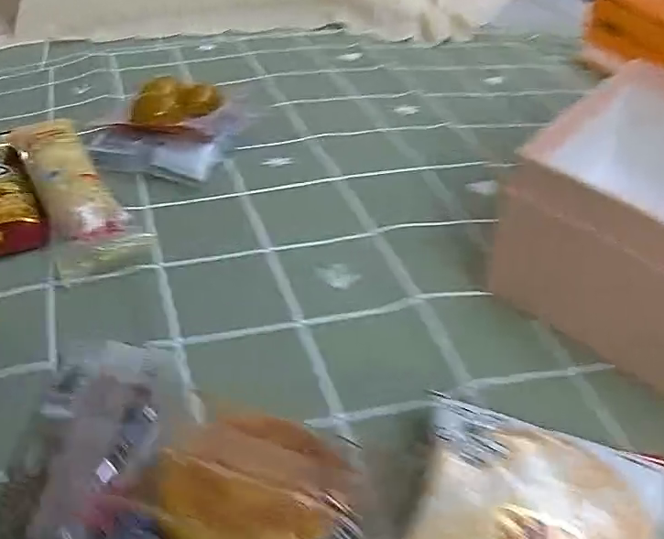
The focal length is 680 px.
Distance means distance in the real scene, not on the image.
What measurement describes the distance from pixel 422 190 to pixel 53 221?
0.592 feet

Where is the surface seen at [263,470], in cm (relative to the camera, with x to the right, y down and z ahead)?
(-1.9, 5.6, 18.4)

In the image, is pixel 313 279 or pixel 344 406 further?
pixel 313 279

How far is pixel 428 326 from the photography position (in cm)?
26.6

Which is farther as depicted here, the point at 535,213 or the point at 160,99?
the point at 160,99

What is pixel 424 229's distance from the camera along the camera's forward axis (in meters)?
0.319

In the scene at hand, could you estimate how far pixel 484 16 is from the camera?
2.081ft

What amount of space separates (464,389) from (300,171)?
0.159 metres

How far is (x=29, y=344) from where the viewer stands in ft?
0.800

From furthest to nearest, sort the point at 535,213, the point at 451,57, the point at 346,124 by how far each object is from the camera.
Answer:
the point at 451,57 → the point at 346,124 → the point at 535,213

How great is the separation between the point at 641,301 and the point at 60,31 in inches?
19.66

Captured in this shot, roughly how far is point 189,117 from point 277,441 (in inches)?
8.70

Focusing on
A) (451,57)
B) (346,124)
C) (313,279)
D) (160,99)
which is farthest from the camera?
(451,57)

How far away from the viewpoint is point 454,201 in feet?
1.119

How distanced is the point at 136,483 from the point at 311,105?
0.958ft

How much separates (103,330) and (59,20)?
39.8 cm

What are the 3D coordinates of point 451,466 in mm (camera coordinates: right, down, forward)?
(36, 55, 191)

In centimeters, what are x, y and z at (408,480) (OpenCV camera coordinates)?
(2.6, 6.5, 20.8)

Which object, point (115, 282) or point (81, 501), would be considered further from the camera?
point (115, 282)

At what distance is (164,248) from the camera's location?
0.297 metres

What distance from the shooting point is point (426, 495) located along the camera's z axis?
18.4 centimetres

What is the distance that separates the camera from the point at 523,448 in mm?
197

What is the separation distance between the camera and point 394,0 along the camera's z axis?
1.790 feet
